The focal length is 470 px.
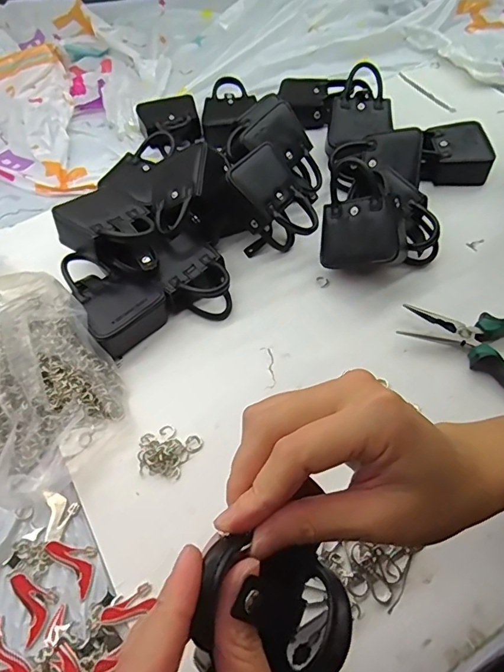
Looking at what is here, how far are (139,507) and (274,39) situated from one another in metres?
0.708

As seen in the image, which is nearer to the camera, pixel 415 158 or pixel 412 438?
pixel 412 438

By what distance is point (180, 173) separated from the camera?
0.467m

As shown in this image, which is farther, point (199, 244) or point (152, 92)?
point (152, 92)

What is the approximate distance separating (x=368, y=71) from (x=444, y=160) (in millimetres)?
137

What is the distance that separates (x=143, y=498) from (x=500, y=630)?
0.856 feet

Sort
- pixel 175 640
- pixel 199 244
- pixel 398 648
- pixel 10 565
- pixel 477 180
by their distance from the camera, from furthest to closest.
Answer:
pixel 477 180, pixel 199 244, pixel 10 565, pixel 398 648, pixel 175 640

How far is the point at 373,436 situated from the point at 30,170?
567 millimetres

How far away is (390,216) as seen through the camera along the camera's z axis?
422mm

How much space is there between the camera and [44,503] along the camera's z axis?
1.194 ft

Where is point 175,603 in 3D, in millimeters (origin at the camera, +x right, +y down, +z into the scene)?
(-25, 88, 156)

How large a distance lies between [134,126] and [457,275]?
44.9 centimetres

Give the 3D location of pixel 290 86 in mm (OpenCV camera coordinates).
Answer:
(52, -333, 626)

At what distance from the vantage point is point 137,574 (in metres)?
0.334

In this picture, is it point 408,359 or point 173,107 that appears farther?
point 173,107

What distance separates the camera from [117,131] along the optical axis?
2.049ft

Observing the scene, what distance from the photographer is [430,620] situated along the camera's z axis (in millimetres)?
312

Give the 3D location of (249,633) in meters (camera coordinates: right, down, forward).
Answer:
(-0.001, 0.106, 0.167)

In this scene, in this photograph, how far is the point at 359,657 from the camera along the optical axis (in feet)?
0.989

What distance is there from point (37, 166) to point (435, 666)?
0.635 m

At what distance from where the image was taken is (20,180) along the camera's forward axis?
1.895 feet

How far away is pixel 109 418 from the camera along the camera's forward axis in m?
0.394

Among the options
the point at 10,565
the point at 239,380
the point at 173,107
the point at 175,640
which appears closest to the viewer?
the point at 175,640
